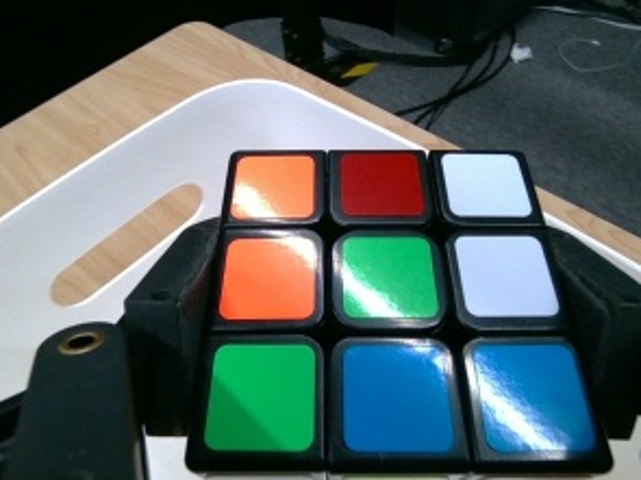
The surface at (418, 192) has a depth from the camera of 4 inches.
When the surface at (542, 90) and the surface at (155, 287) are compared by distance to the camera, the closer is the surface at (155, 287).
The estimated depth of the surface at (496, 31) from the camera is 58 inches.
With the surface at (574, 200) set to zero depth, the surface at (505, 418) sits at -42 inches.
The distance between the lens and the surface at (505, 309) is 3 inches.
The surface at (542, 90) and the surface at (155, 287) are 59 inches apart.
